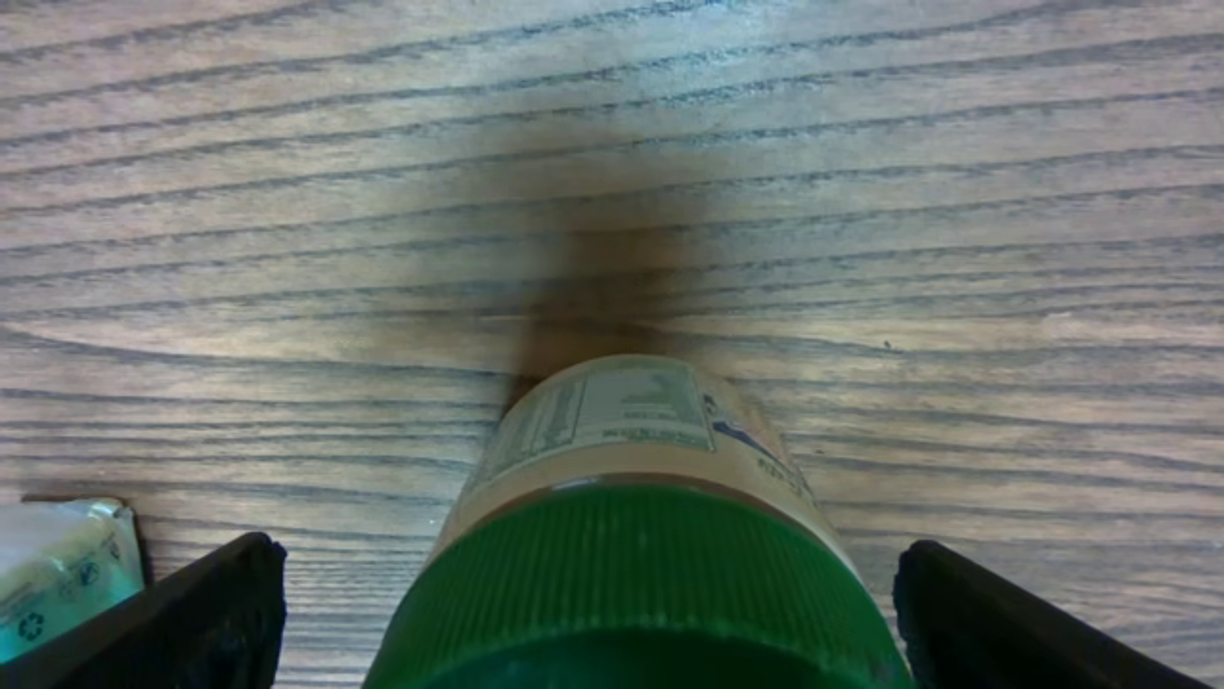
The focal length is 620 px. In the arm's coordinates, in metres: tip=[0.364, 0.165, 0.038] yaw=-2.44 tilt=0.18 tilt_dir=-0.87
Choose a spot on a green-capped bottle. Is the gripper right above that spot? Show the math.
Green-capped bottle: pixel (633, 555)
Where the gripper would land: (607, 450)
Error right in the picture ≈ 0.003 m
Error up in the picture ≈ 0.019 m (measured parallel to the ground, though from here the point appears below the landing spot)
Picture right, in the arm's axes = (cos(yaw), sin(yaw)) = (cos(-2.44), sin(-2.44)) = (-0.764, -0.645)
Picture up, in the arm's axes = (-sin(yaw), cos(yaw)) = (0.645, -0.764)
Move = error right × picture right + error up × picture up = 0.003 × (-0.764, -0.645) + 0.019 × (0.645, -0.764) = (0.010, -0.016) m
Target = tip + move = (0.364, 0.165) + (0.010, -0.016) = (0.374, 0.149) m
Length of the move = √(0.010² + (-0.016)²) = 0.019 m
Lined up (within 0.02 m)? 0.019 < 0.02, so yes
